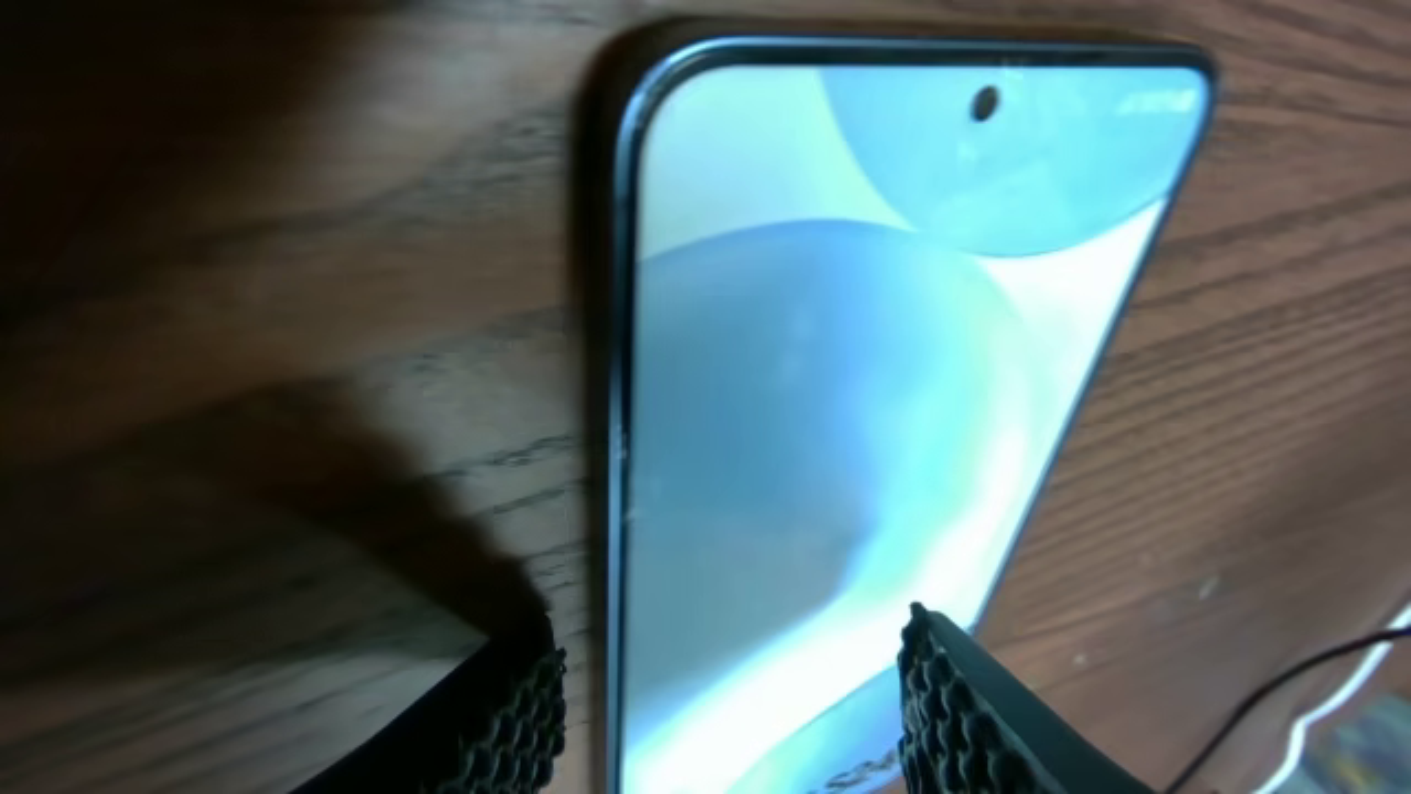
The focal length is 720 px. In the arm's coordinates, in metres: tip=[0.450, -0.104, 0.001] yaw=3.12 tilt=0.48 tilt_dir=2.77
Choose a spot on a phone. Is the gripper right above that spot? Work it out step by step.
Phone: at (889, 197)
Spot straight below the gripper: (690, 635)
Error right in the picture ≈ 0.022 m
Error up in the picture ≈ 0.057 m
Picture right, in the arm's axes = (cos(yaw), sin(yaw)) = (cos(3.12), sin(3.12)) = (-1.000, 0.022)
Picture up, in the arm's axes = (-sin(yaw), cos(yaw)) = (-0.022, -1.000)
Move = error right × picture right + error up × picture up = 0.022 × (-1.000, 0.022) + 0.057 × (-0.022, -1.000) = (-0.023, -0.057) m
New position = tip + move = (0.450, -0.104) + (-0.023, -0.057) = (0.427, -0.161) m
Length of the move = √((-0.023)² + (-0.057)²) = 0.061 m
Lined up (within 0.02 m)? 0.061 ≥ 0.02, so no
